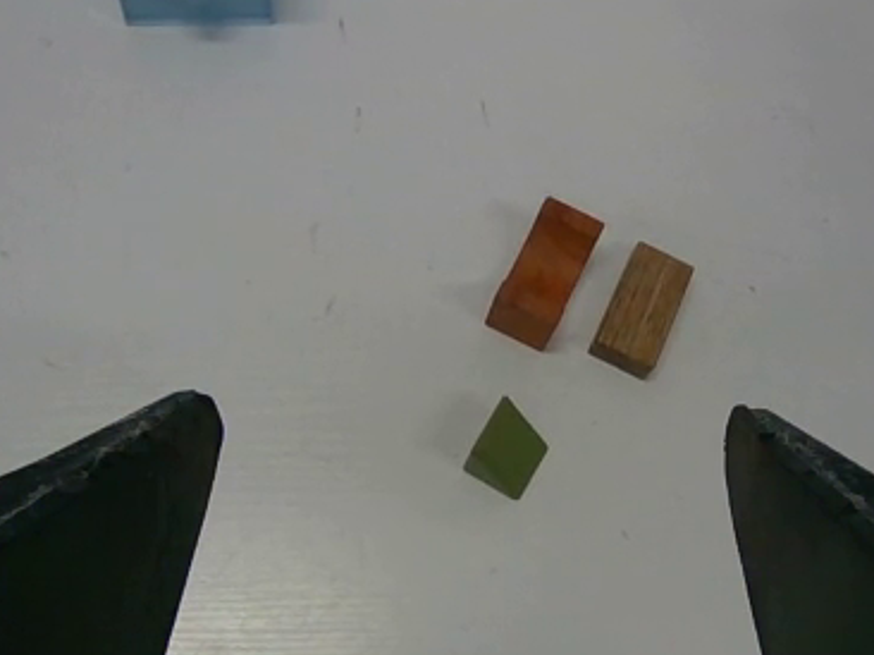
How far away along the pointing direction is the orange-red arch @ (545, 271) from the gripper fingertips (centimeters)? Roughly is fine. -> 21 cm
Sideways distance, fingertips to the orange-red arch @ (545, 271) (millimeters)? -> right by 23 mm
